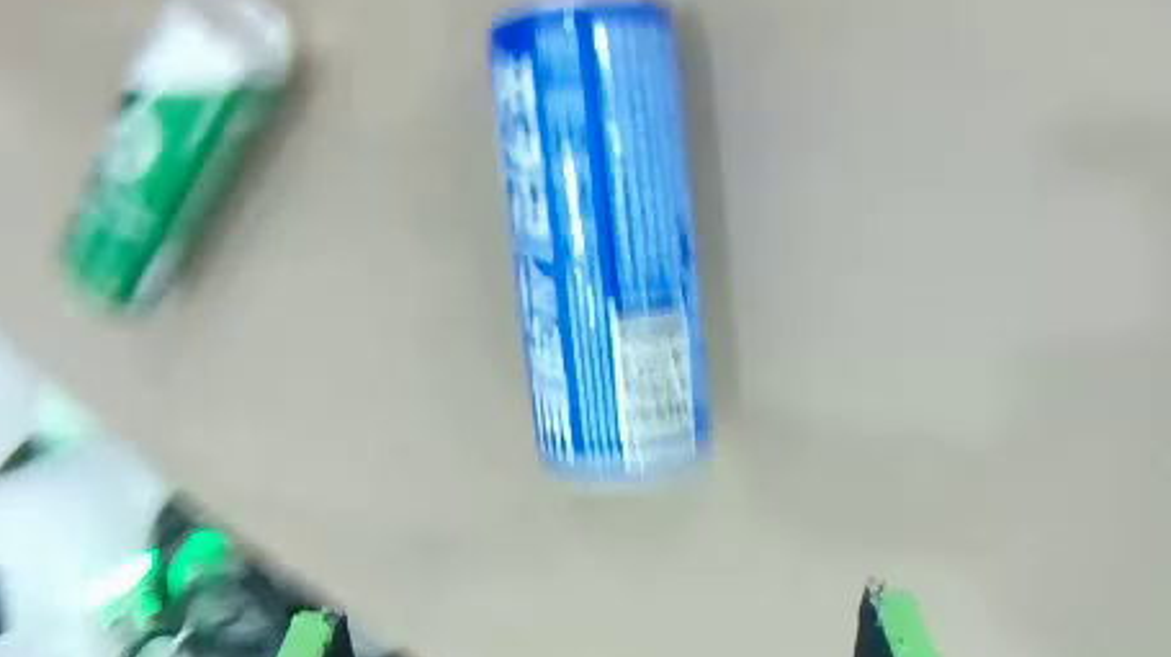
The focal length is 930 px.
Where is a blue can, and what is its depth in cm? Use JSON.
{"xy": [600, 240], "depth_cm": 23.7}
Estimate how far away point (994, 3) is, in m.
0.223
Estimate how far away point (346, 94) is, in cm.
32.7
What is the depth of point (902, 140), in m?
0.243
